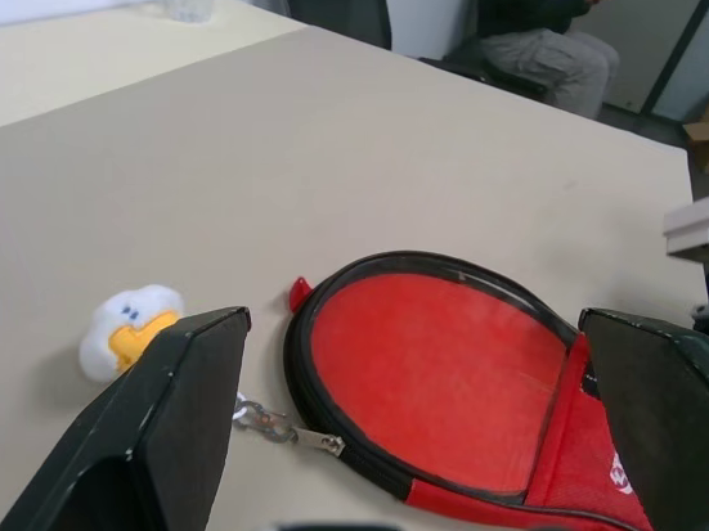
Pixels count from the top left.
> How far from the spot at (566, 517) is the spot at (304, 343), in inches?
5.8 inches
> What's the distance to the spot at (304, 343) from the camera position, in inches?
10.5 inches
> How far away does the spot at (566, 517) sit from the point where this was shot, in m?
0.213 metres
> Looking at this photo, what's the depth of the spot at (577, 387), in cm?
27.8 centimetres
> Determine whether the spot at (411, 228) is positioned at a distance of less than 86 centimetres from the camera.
yes
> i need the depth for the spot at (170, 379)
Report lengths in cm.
6.8 centimetres
